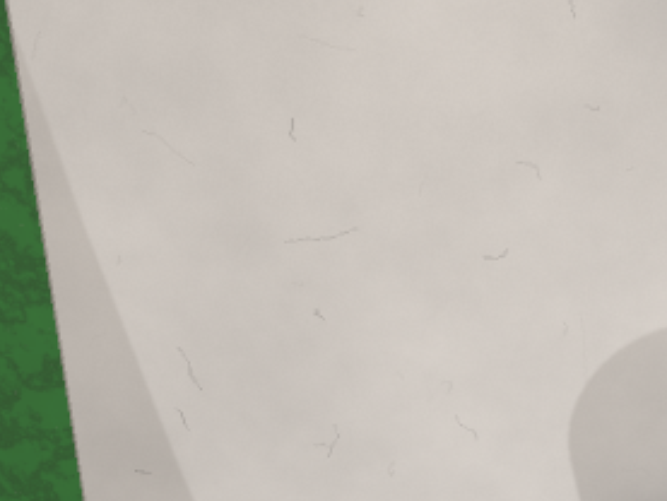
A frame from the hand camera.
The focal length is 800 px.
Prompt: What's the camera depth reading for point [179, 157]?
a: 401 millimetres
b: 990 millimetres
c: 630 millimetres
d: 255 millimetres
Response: d

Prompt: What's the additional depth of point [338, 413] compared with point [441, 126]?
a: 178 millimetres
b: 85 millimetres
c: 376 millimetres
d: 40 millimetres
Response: d

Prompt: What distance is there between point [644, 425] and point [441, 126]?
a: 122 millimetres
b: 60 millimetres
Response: a

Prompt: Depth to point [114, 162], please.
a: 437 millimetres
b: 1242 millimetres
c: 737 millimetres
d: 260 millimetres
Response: d

